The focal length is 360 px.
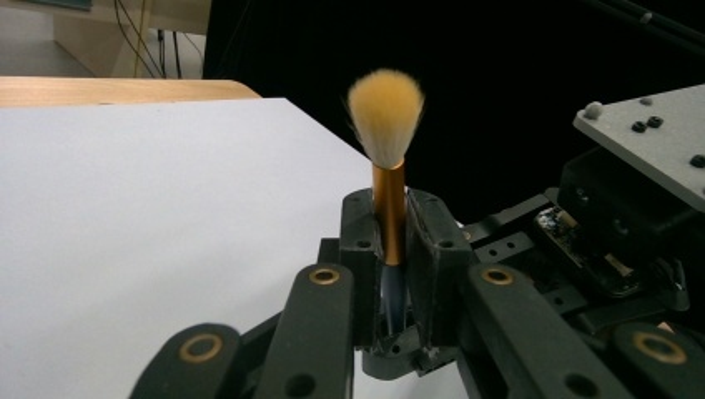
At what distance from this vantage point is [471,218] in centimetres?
106.9

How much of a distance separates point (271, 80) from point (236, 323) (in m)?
1.273

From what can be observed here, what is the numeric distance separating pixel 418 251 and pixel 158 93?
49.3 centimetres

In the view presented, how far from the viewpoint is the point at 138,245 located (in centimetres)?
25.1

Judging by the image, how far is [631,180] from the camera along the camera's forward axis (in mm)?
138

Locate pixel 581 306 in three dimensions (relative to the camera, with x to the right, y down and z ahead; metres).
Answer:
(0.090, 0.042, 0.141)

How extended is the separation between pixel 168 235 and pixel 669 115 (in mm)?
299

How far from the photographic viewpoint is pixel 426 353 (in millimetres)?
136

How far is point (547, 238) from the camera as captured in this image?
16.4 cm

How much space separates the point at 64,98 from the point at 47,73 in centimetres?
142.9

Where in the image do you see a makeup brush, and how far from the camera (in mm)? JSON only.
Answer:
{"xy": [388, 195], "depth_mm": 92}

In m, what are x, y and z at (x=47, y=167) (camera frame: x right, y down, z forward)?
(-0.233, -0.025, 0.273)

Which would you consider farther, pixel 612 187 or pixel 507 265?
pixel 507 265

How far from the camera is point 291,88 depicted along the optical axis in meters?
1.326

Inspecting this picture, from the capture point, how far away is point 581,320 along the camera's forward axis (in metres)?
0.138

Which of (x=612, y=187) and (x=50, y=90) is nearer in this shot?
(x=612, y=187)

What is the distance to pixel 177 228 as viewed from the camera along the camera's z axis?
27.8 centimetres

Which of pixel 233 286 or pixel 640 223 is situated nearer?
pixel 640 223
